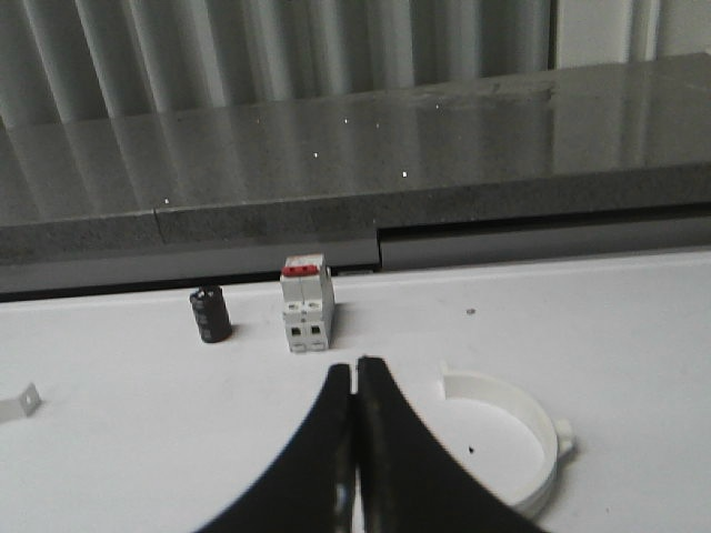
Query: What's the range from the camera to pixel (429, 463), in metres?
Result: 0.075 metres
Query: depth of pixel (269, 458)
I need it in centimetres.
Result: 37.9 centimetres
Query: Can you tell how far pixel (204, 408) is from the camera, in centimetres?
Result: 43.4 centimetres
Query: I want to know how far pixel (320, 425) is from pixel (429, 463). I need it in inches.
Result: 0.8 inches
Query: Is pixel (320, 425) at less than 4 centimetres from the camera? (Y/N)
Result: N
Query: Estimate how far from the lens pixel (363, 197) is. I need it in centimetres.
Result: 54.5 centimetres
